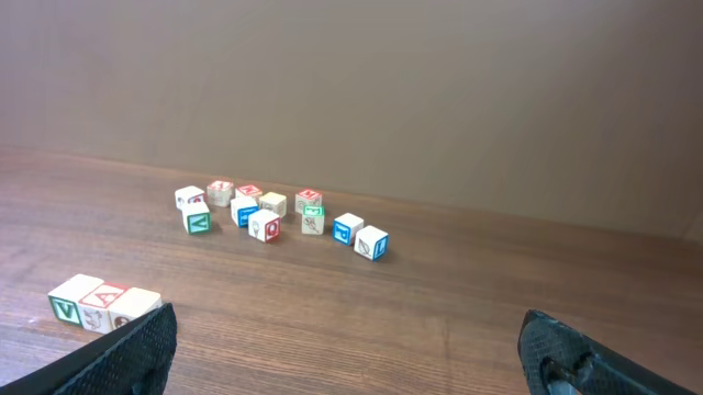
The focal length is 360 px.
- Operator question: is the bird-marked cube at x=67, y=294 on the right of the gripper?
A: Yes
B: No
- B
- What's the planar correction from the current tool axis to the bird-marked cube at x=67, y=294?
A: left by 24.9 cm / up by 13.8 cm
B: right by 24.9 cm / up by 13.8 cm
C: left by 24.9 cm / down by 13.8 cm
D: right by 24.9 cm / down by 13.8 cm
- C
